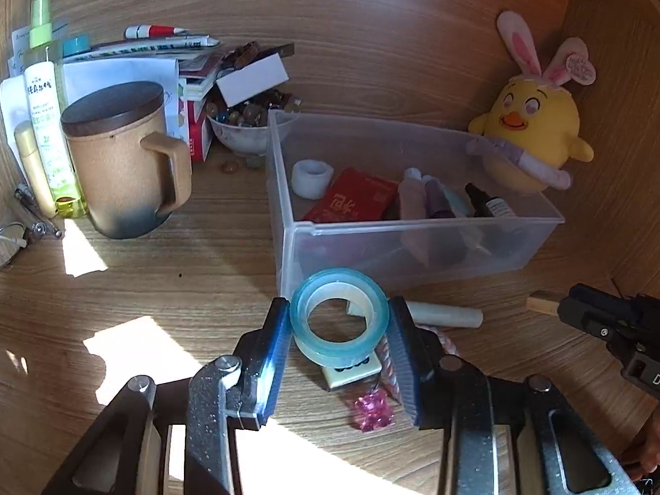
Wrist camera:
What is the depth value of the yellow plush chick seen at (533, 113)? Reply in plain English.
The camera is 0.322 m from the yellow plush chick seen at (533, 113).
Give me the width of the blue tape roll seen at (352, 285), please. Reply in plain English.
Roughly 0.038 m.
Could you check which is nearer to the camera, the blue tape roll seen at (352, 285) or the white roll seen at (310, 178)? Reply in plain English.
It looks like the blue tape roll is nearer.
